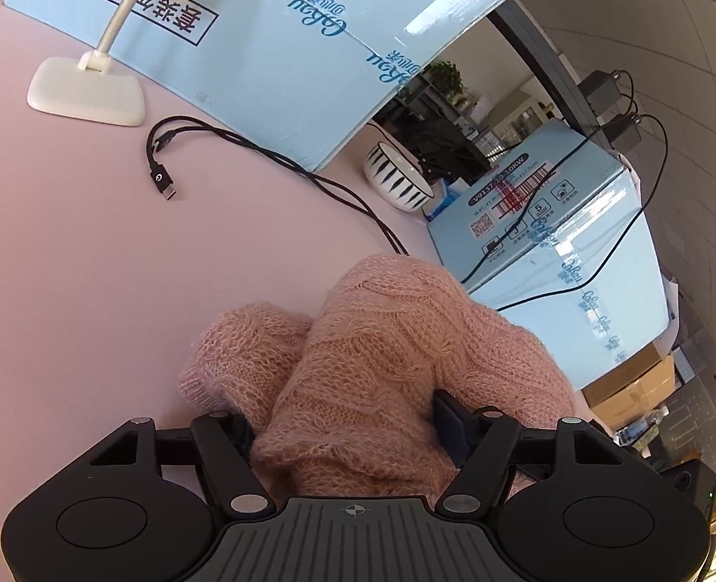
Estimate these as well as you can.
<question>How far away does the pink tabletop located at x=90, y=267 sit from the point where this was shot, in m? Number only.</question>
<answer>0.129</answer>
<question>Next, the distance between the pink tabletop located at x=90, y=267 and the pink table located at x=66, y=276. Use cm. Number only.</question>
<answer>1.4</answer>
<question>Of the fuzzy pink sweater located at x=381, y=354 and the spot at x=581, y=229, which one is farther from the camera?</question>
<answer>spot at x=581, y=229</answer>
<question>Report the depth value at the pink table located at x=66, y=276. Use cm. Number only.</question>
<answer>11.7</answer>
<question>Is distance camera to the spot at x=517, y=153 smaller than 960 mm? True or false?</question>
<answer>true</answer>
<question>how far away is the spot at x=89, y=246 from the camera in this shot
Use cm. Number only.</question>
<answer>13.4</answer>
